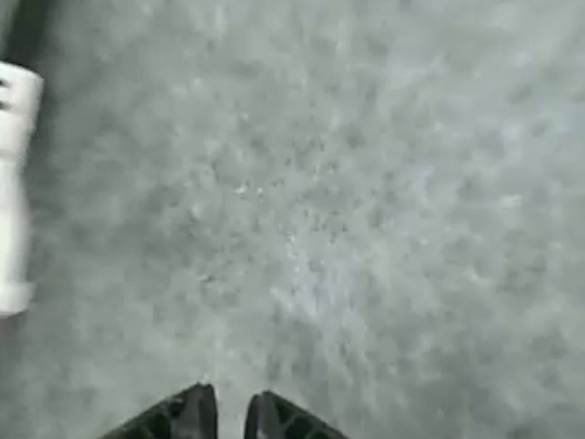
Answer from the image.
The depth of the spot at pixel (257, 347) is 15 cm.
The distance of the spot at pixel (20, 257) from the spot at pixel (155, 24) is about 5 cm.
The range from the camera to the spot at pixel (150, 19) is 15 cm.
